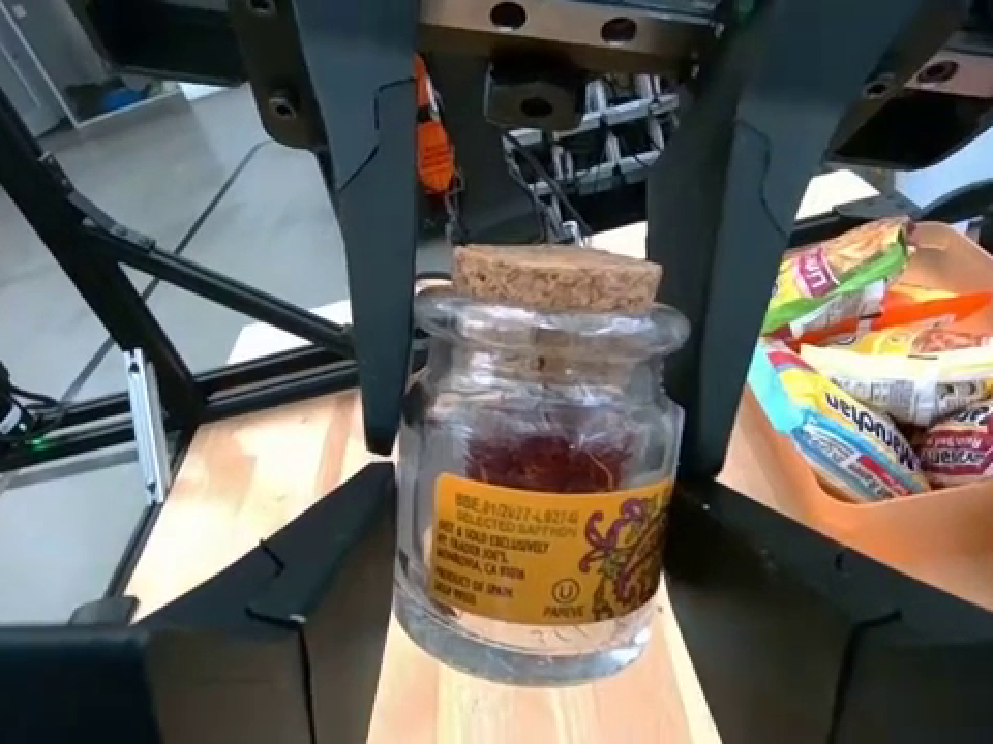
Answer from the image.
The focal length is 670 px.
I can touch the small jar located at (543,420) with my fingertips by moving 0.0 centimeters to the right, 2.0 centimeters up and 1.6 centimeters back.
